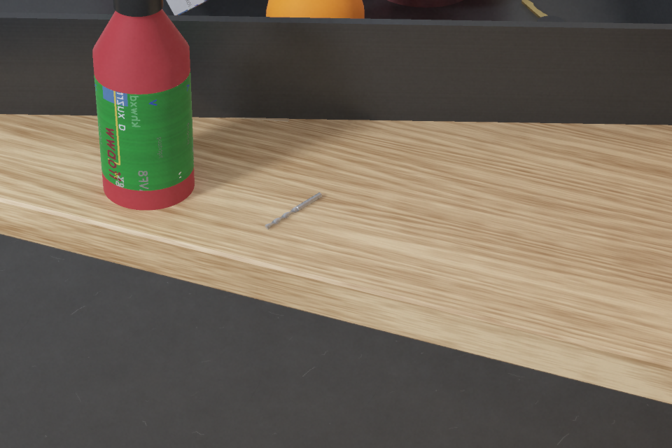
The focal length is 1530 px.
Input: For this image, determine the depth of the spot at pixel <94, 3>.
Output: About 120 cm.
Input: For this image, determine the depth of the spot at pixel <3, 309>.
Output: About 194 cm.
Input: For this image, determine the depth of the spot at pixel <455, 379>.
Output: About 184 cm.
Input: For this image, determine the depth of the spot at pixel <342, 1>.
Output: About 109 cm.
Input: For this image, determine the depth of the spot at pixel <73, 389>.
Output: About 181 cm.
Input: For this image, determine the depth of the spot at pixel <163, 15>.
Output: About 93 cm.
